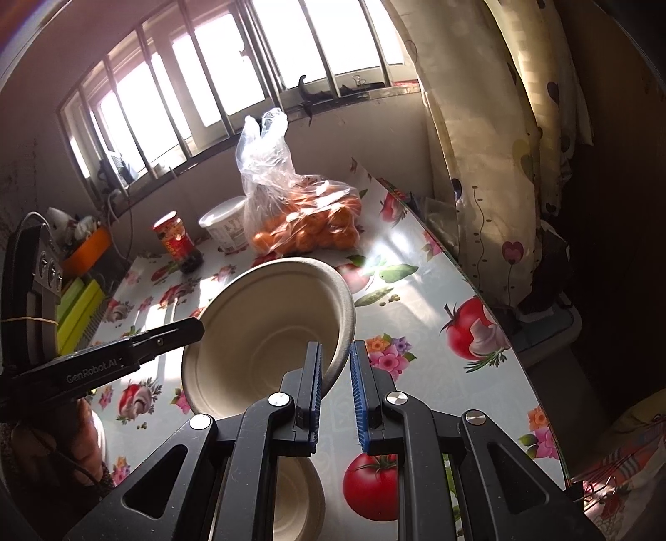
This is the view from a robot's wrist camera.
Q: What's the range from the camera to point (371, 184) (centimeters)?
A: 48.0 cm
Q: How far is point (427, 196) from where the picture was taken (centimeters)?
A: 65.5 cm
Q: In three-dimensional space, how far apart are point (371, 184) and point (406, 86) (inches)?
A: 12.6 in
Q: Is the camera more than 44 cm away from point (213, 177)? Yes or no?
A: Yes
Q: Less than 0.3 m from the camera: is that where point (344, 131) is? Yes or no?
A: No
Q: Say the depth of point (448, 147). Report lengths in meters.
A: 0.361 m
